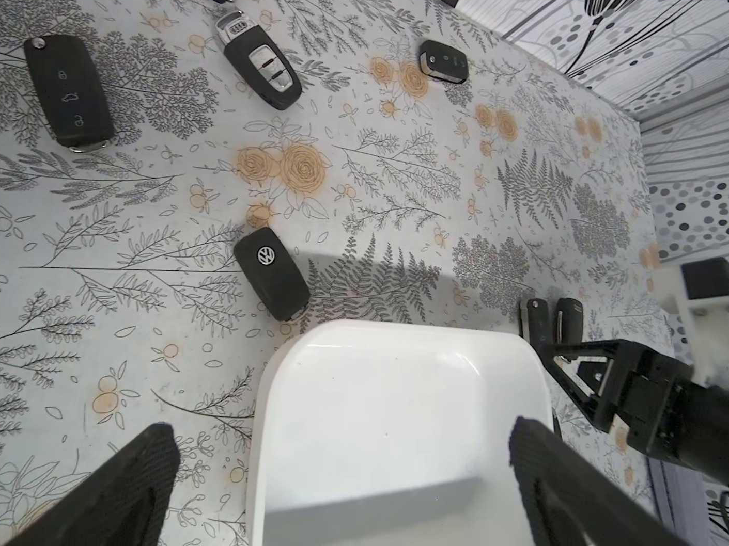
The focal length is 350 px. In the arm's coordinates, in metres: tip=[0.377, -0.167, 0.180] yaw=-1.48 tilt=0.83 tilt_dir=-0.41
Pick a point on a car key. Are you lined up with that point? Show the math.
Car key: pixel (254, 54)
Where the gripper would land if lowered vertically: (223, 371)
Offset right in the picture: about 0.003 m
Offset up in the picture: about 0.226 m
Picture right, in the arm's axes = (cos(yaw), sin(yaw)) = (cos(-1.48), sin(-1.48)) = (0.091, -0.996)
Picture up, in the arm's axes = (-sin(yaw), cos(yaw)) = (0.996, 0.091)
Move = offset right * picture right + offset up * picture up = 0.003 * (0.091, -0.996) + 0.226 * (0.996, 0.091) = (0.225, 0.018) m
Goal = tip + move = (0.377, -0.167) + (0.225, 0.018) = (0.602, -0.149) m
Length of the move = sqrt(0.225^2 + 0.018^2) = 0.226 m
Lined up (within 0.02 m)? 0.226 >= 0.02, so no
